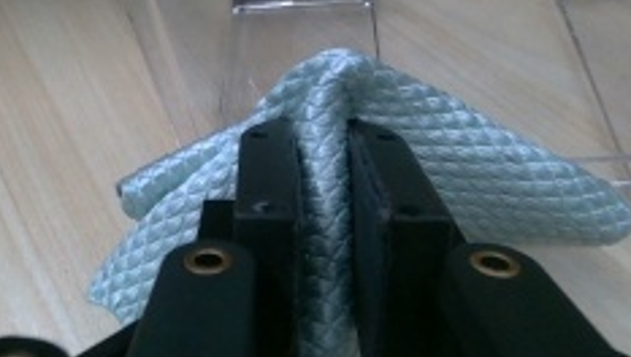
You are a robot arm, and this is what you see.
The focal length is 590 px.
[request] Is the distance from the camera to the pale blue cloth at 442,166 greater than the distance to the spot at pixel 410,258? Write 1 for yes and 0 for no.
[reply] 1
[request] how far away is the spot at pixel 323,133 from the camera in this shot
Use metres. Just the number.
[reply] 0.099
[request] How far away from the viewer does the spot at pixel 25,20 sit? Use metres. Just the number.
[reply] 0.198
[request] From where this photo was taken, how far away is the spot at pixel 307,133? Use metres. Just the number.
[reply] 0.100
[request] Estimate depth: the spot at pixel 429,52. Use metres. Just the number.
[reply] 0.179
